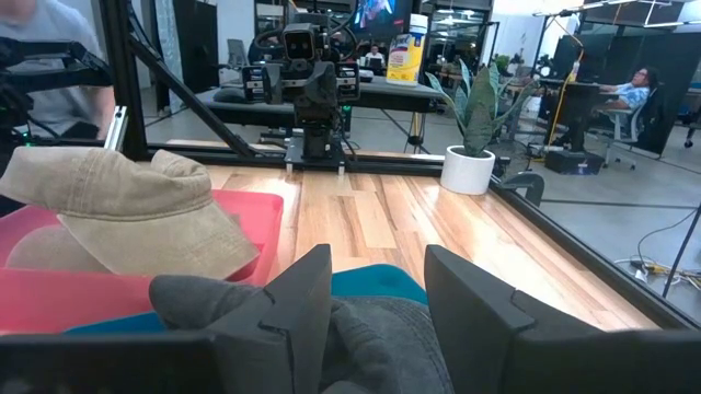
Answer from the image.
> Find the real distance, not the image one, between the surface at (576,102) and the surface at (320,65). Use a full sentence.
The actual distance between the surface at (576,102) and the surface at (320,65) is close to 3.768 meters.
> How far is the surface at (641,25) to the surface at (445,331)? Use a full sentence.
In the real scene, the surface at (641,25) and the surface at (445,331) are separated by 4.635 meters, point to point.
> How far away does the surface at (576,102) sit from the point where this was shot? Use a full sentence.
Looking through the camera, the surface at (576,102) is about 3.434 meters away.
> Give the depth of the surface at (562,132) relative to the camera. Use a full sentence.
Seen from the camera, the surface at (562,132) lies at a depth of 3.590 meters.
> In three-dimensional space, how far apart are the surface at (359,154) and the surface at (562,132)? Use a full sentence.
Going straight from the surface at (359,154) to the surface at (562,132) covers 3.573 meters.
